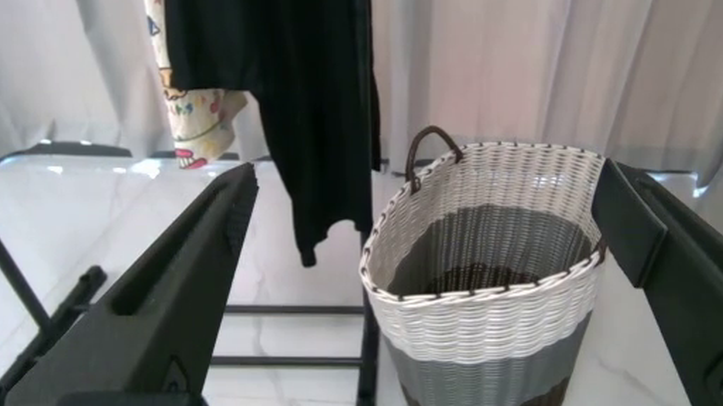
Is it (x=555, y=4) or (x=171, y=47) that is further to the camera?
(x=555, y=4)

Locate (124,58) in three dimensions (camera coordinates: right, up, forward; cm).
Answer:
(-78.2, 48.2, 154.2)

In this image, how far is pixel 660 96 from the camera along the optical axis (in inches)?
55.17

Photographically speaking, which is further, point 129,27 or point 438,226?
point 129,27

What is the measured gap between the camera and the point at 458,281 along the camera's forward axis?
99.6 cm

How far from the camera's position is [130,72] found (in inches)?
61.65

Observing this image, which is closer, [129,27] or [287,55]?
[287,55]

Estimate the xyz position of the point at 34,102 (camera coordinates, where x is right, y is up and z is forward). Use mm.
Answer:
(-1170, 364, 1688)

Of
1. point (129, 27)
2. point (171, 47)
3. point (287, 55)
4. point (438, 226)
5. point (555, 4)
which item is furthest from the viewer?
point (129, 27)

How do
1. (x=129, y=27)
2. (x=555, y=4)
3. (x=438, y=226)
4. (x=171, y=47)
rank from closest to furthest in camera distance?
(x=171, y=47)
(x=438, y=226)
(x=555, y=4)
(x=129, y=27)

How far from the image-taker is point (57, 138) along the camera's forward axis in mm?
1759

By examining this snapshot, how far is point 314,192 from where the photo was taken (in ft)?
2.325

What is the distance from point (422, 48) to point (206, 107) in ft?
3.073

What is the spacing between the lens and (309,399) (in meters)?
0.923

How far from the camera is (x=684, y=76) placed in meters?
1.360

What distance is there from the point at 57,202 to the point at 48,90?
0.449m

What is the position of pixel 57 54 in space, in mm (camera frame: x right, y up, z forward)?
(-1016, 500, 1564)

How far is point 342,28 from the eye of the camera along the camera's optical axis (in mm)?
609

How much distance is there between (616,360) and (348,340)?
0.584 meters

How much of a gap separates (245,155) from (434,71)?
0.722m

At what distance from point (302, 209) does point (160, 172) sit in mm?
1080

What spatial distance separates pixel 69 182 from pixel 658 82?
6.436 ft

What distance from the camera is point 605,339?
993 mm
